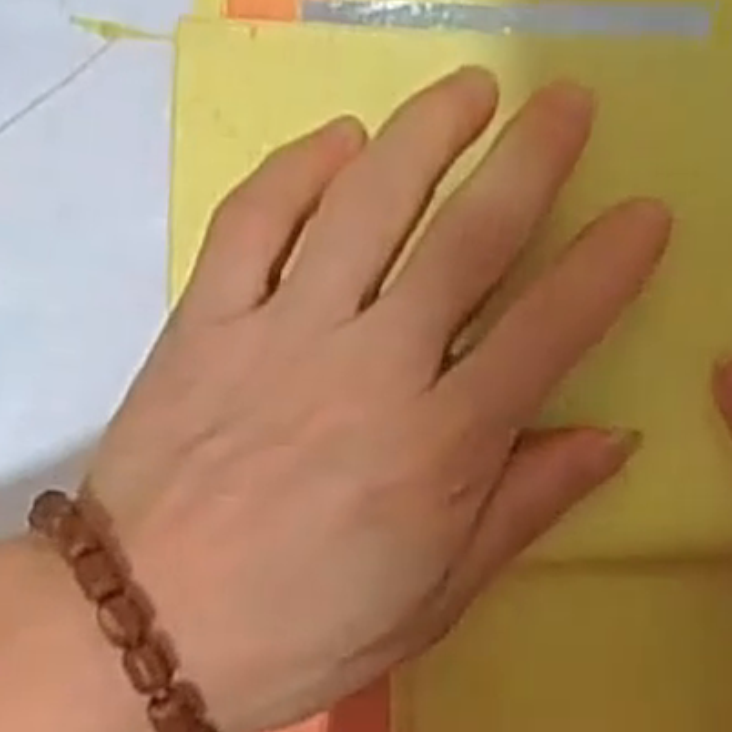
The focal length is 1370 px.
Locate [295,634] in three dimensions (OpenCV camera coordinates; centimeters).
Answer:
(-1.3, 5.0, 25.7)

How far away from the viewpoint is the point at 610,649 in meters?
0.304

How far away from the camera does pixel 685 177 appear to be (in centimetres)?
30.0

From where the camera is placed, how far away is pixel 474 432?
27.1cm

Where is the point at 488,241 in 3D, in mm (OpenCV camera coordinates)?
(25, -25, 278)

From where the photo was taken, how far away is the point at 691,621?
300 millimetres

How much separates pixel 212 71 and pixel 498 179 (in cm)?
6.8

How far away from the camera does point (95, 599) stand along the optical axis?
24.7 cm

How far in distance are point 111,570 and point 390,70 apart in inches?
4.87

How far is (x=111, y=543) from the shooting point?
0.256m

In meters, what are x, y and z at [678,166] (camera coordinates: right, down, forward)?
(0.070, -0.045, 0.300)

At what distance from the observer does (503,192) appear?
0.280 meters

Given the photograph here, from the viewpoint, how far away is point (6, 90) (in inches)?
17.67

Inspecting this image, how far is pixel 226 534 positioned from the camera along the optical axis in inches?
10.13
